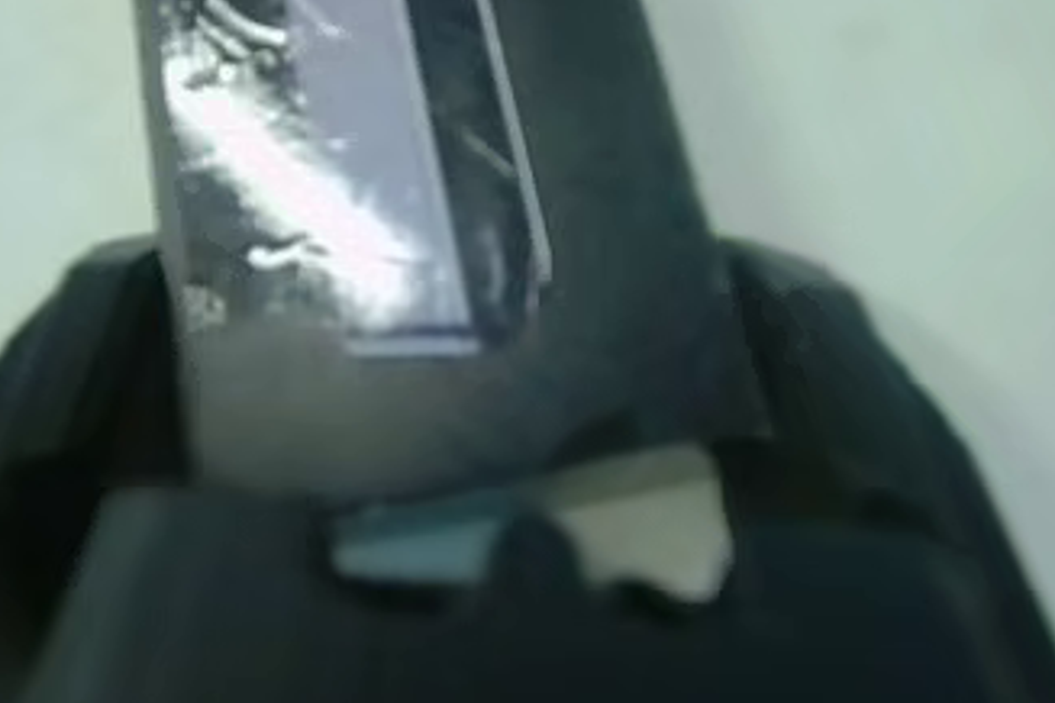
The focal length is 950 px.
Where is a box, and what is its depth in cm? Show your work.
Location: (437, 249)
Endpoints: (148, 99), (636, 6)
Size in the image = √((636 − 148)² + (99 − 6)²) = 497 px
Physical size ≈ 5.2 cm
Distance from the camera = focal length × physical size ÷ size in the image = 950 × 5.2 ÷ 497 = 9.9 cm
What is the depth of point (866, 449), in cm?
7.9
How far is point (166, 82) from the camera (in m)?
0.099
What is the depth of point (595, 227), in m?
0.093
